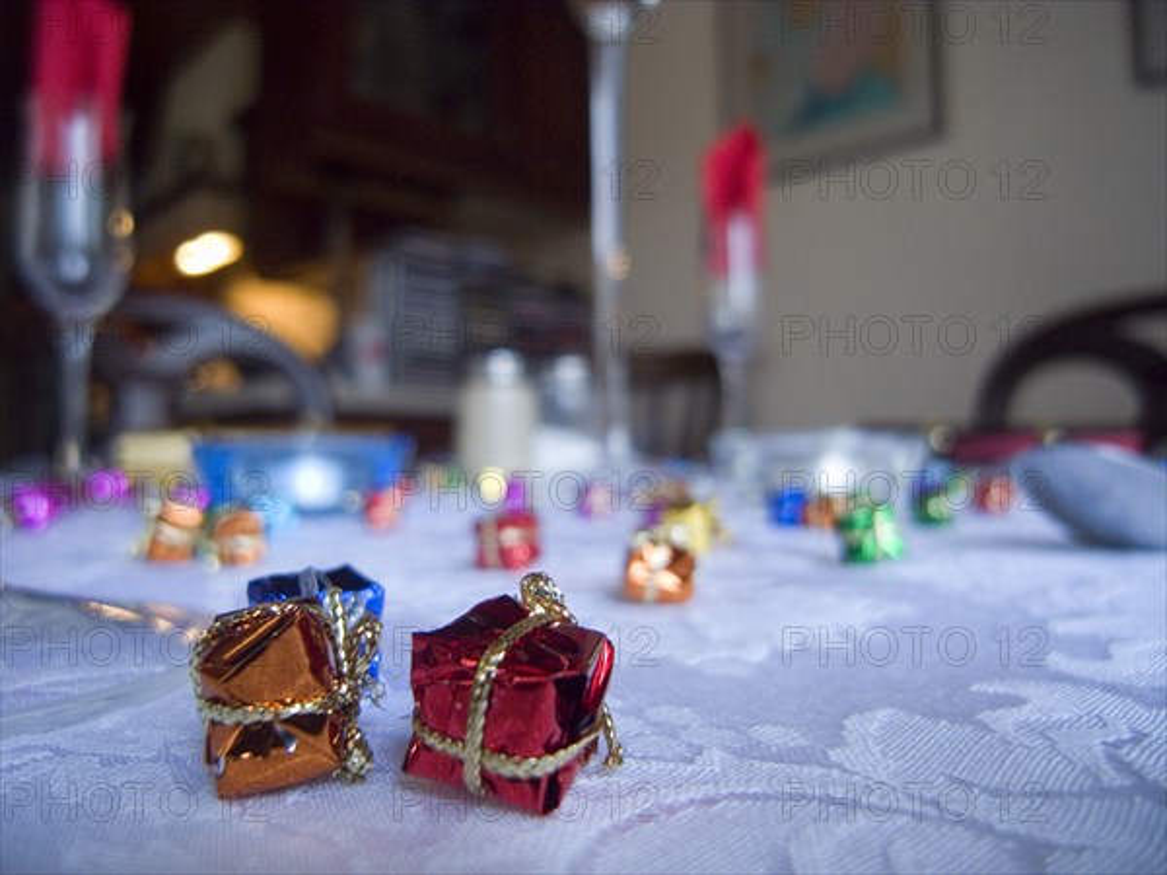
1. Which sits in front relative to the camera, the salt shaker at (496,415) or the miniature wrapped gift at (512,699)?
The miniature wrapped gift
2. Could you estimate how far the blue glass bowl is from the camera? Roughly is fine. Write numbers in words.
Thirty-eight centimetres
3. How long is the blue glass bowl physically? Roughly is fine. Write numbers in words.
Eight centimetres
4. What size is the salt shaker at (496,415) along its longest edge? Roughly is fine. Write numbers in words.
Six centimetres
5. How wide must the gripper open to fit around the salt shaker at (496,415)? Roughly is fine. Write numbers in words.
Four centimetres
